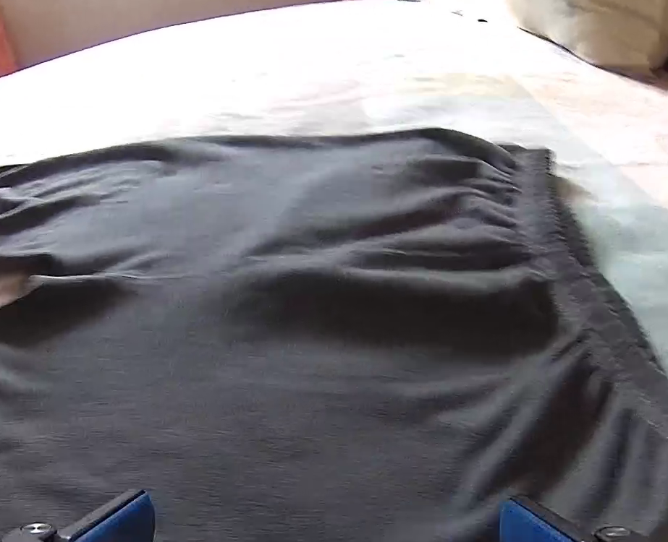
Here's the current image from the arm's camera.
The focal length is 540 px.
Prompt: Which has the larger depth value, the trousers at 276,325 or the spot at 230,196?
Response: the spot at 230,196

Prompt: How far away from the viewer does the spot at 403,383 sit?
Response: ~206 mm

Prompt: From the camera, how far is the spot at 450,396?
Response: ~198 mm

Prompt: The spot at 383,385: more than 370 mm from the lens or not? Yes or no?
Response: no

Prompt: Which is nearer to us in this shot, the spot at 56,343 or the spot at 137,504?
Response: the spot at 137,504

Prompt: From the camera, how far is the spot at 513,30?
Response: ~836 mm

